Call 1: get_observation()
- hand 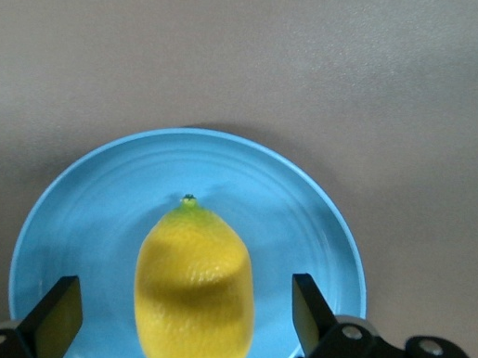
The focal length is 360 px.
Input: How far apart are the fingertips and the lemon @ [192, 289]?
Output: 9 millimeters
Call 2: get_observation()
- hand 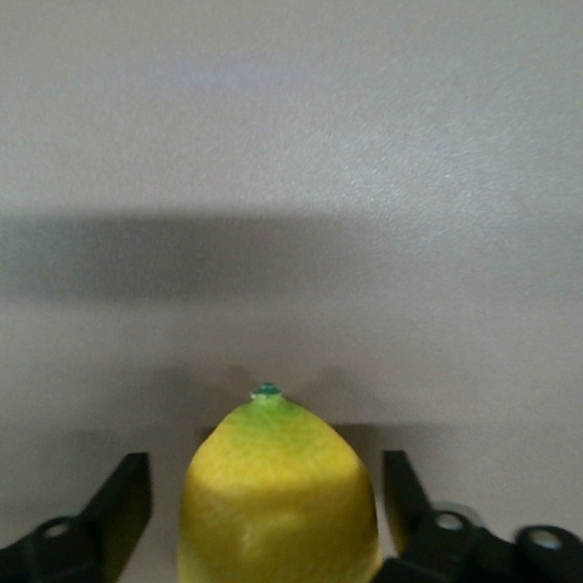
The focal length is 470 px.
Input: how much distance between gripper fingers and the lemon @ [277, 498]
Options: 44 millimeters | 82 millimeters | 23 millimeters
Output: 44 millimeters
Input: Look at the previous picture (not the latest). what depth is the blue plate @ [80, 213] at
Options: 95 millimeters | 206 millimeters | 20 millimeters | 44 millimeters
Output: 206 millimeters
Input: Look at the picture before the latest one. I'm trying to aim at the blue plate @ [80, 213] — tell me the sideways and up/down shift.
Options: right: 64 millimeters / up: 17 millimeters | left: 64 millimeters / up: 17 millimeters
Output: left: 64 millimeters / up: 17 millimeters
